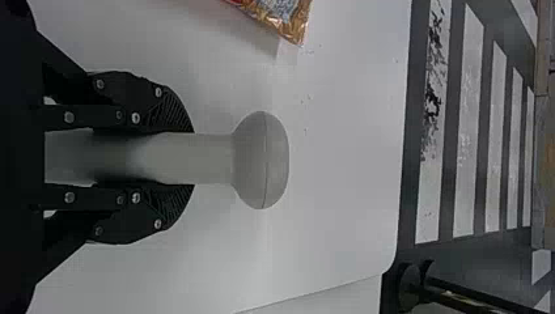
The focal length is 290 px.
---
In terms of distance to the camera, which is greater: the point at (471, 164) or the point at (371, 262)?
The more distant is the point at (471, 164).
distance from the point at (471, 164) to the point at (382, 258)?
Straight line: 9.9 ft.
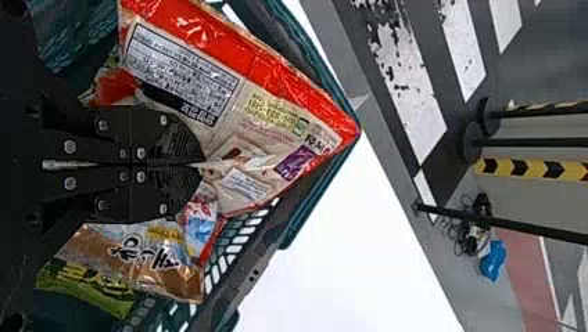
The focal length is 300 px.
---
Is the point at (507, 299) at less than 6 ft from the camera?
no
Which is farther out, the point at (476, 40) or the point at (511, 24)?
Looks like the point at (511, 24).
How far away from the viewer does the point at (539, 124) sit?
Its depth is about 8.0 ft.
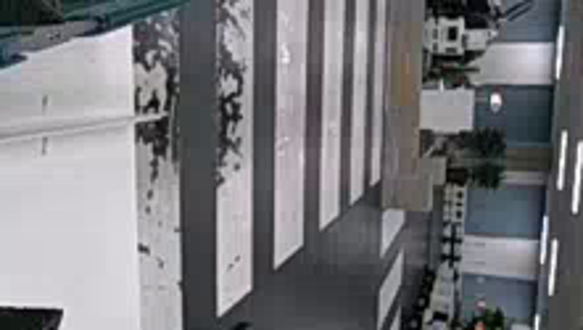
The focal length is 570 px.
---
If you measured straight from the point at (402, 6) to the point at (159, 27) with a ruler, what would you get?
About 17.2 ft.
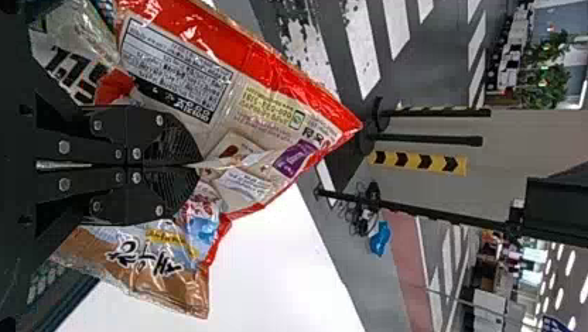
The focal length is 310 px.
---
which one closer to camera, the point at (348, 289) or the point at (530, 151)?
The point at (530, 151) sits closer.
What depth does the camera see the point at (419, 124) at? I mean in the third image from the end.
6.2 ft from the camera.
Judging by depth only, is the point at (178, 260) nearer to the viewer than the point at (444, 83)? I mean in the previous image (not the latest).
yes
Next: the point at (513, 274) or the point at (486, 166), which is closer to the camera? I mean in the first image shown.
The closer one is the point at (486, 166).
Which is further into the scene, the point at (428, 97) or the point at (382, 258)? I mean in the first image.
The point at (428, 97) is deeper.
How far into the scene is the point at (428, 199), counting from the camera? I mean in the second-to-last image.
Around 22.3 ft.
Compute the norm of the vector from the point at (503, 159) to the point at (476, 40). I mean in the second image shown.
3.0 ft
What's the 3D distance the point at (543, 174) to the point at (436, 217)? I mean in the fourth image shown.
I get 3.2 ft.
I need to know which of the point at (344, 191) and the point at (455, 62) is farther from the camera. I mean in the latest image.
The point at (455, 62) is more distant.
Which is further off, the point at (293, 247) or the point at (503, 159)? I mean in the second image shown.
The point at (503, 159), it's more distant.
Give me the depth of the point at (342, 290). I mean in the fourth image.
3.1 ft or so.
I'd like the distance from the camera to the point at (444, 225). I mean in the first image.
The depth is 8.0 ft.
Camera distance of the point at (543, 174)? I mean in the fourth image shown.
I'd say 6.7 ft.
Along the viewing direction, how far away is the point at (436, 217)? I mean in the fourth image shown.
Maybe 5.6 ft.
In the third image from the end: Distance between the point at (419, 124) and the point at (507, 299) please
Around 7.9 ft.
